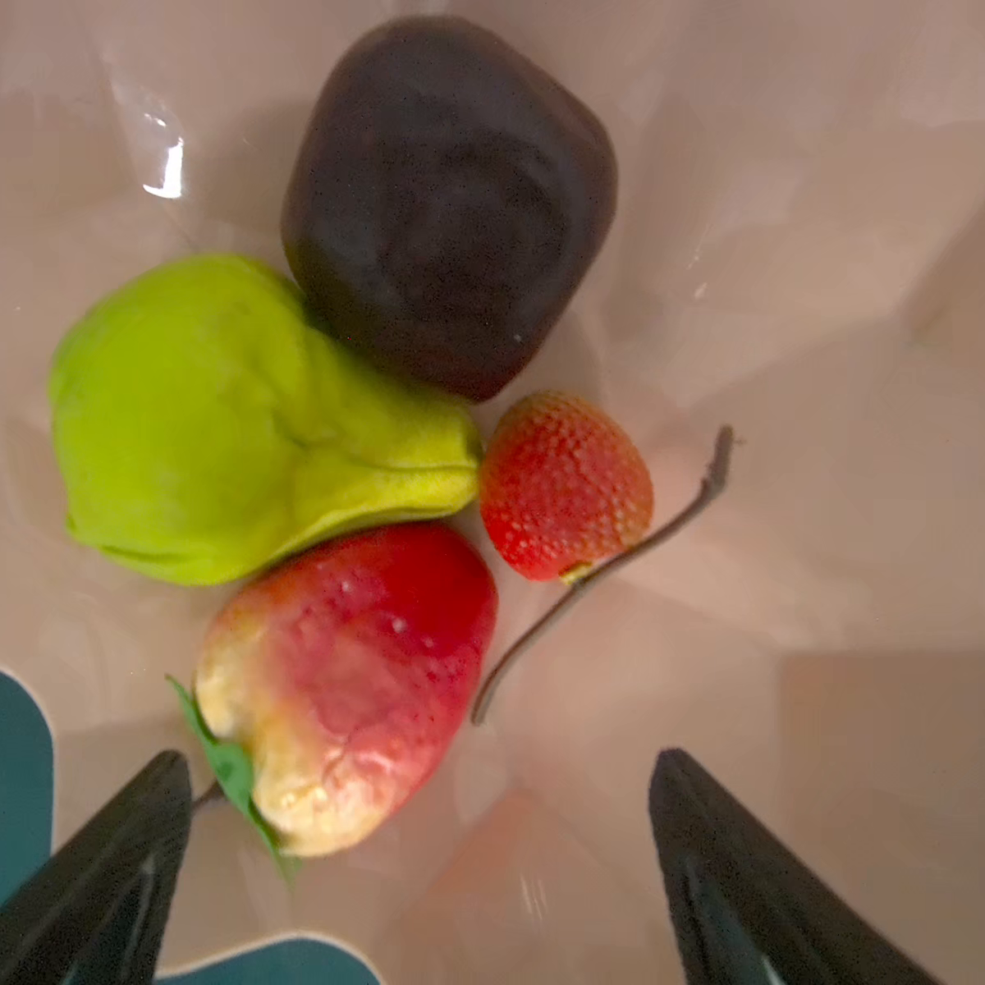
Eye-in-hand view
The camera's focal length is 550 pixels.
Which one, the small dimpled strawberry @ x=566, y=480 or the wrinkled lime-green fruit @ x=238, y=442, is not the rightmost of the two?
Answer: the wrinkled lime-green fruit
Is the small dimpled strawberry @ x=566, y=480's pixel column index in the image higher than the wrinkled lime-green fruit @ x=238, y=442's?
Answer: yes
